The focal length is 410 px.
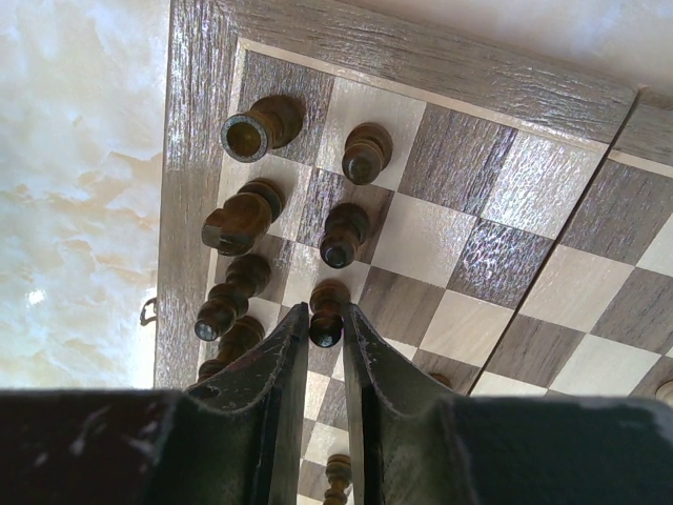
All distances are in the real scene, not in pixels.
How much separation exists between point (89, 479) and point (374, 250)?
130 mm

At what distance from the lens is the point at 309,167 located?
0.474ft

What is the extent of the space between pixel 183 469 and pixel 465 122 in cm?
12.5

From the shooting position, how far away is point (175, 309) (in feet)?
0.61

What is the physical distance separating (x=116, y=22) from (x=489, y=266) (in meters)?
0.17

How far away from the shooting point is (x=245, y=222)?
125 mm

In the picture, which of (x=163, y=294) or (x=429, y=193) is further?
(x=163, y=294)

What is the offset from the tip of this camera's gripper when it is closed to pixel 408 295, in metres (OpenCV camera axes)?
(0.032, -0.005, 0.012)

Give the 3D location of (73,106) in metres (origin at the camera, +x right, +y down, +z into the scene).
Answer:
(-0.113, -0.064, 0.175)

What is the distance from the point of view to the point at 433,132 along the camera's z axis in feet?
0.43

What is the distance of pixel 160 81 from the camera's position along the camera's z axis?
0.539 feet

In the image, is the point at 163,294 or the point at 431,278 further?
the point at 163,294

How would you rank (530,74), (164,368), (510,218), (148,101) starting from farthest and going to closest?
1. (164,368)
2. (148,101)
3. (510,218)
4. (530,74)

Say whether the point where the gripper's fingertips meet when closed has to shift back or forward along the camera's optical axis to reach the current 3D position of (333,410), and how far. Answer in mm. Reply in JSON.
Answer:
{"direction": "forward", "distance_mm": 47}

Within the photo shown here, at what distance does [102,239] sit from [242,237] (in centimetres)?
12.2

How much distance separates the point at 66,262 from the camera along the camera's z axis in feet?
0.70

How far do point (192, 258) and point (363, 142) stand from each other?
9.1 cm

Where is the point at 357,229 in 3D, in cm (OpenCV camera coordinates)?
(0.7, -0.9, 13.9)

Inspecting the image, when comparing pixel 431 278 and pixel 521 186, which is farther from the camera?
pixel 431 278

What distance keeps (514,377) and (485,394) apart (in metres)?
0.02

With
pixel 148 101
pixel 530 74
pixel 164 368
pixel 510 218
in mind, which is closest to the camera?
pixel 530 74

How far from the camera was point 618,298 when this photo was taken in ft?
0.48

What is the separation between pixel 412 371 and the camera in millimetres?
87

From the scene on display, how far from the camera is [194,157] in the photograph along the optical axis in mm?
150

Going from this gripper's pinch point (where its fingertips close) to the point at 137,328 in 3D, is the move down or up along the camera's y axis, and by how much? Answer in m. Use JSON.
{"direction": "down", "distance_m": 0.020}

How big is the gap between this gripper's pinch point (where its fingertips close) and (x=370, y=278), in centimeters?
2.3

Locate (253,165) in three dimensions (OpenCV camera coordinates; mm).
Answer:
(-30, -32, 148)
